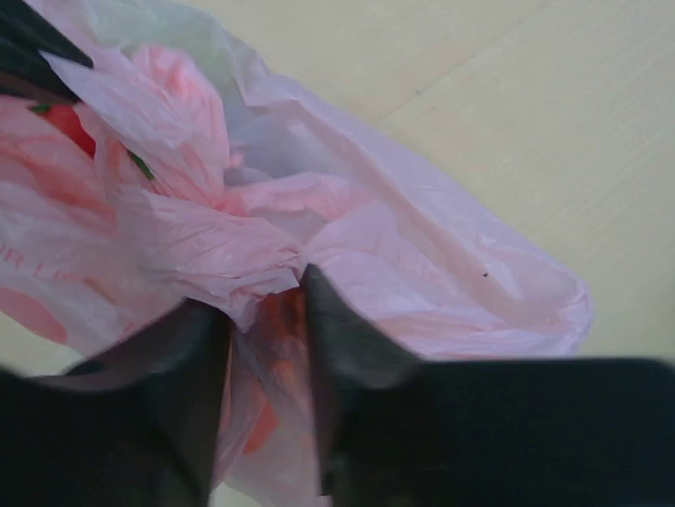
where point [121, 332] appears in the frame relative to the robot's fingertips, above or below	below
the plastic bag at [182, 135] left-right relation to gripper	left
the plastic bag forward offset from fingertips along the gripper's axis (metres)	0.021
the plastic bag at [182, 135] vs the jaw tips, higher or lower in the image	higher
